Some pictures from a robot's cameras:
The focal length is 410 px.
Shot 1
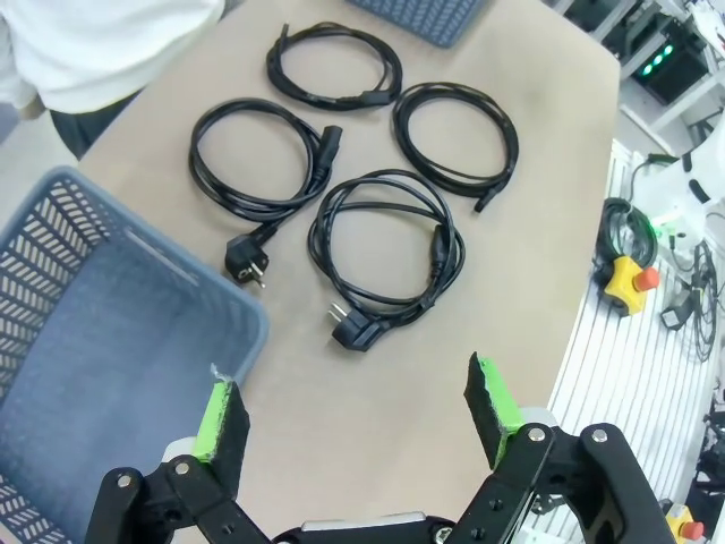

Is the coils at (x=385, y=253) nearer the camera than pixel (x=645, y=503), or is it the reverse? pixel (x=645, y=503)
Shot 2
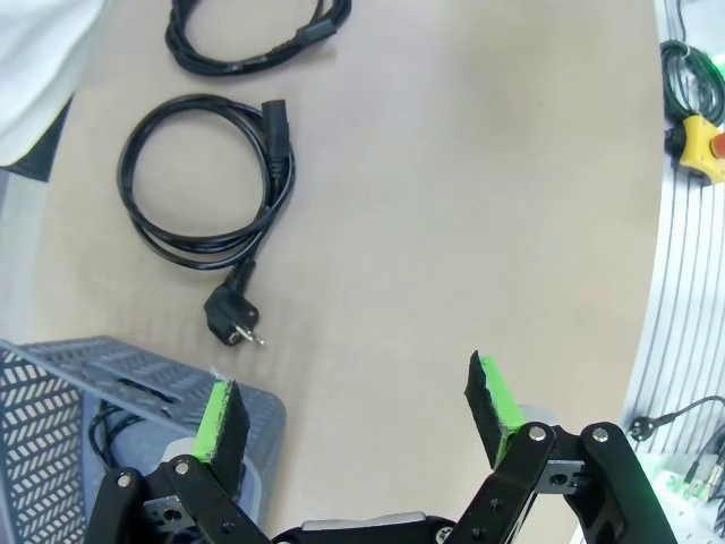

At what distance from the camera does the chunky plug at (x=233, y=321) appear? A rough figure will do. roughly 0.29 m
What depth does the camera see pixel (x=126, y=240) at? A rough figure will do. roughly 0.32 m
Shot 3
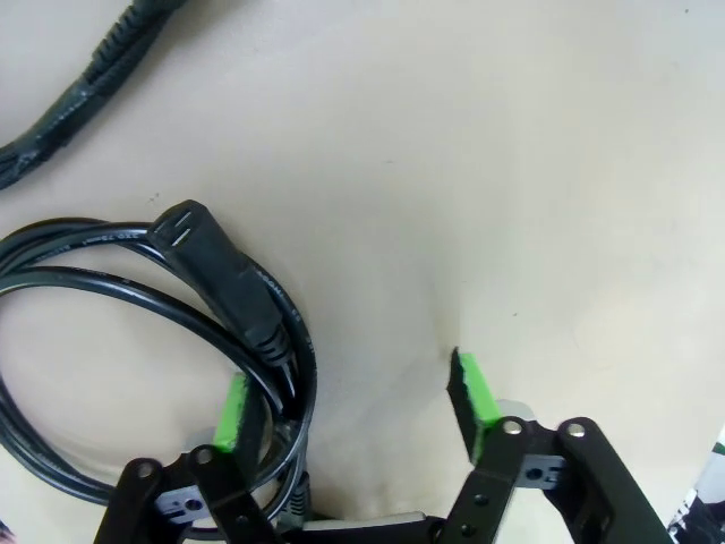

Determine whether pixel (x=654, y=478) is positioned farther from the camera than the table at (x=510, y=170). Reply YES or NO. YES
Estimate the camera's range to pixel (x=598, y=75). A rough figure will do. roughly 0.13 m
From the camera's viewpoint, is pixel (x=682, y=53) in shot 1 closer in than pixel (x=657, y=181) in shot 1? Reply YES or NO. NO
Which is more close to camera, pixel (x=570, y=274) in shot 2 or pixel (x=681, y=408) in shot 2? pixel (x=570, y=274) in shot 2
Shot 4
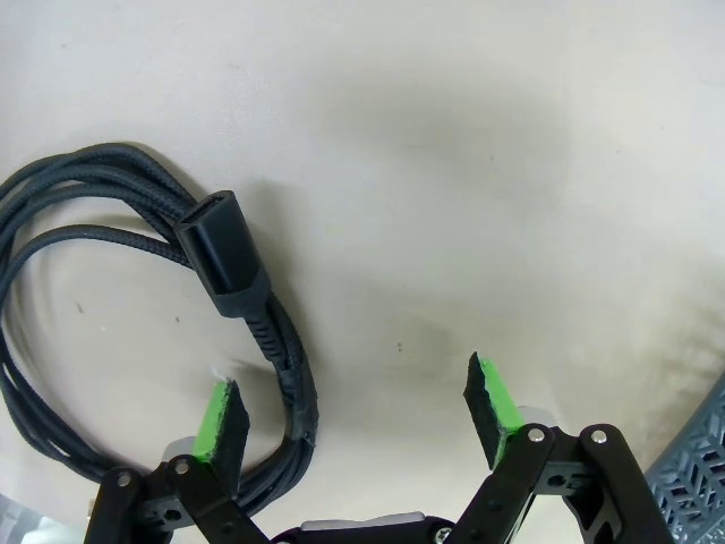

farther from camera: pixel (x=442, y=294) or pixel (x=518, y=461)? pixel (x=442, y=294)
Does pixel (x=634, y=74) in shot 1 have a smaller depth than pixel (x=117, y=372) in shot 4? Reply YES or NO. NO
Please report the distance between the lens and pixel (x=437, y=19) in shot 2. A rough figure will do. roughly 0.32 m
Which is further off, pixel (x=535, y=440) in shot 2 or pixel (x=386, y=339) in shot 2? pixel (x=386, y=339) in shot 2
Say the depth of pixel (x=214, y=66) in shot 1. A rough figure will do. roughly 0.45 m
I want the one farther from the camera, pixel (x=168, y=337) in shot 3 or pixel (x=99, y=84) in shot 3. pixel (x=168, y=337) in shot 3
